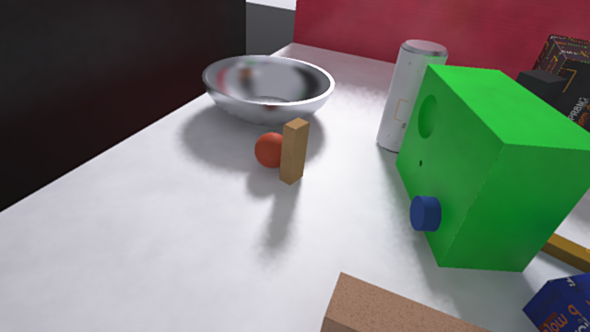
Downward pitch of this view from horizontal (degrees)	36°
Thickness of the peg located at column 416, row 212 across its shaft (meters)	0.03 m
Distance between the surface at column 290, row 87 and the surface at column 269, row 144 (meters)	0.22 m
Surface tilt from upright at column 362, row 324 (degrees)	90°
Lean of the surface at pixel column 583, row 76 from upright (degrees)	0°
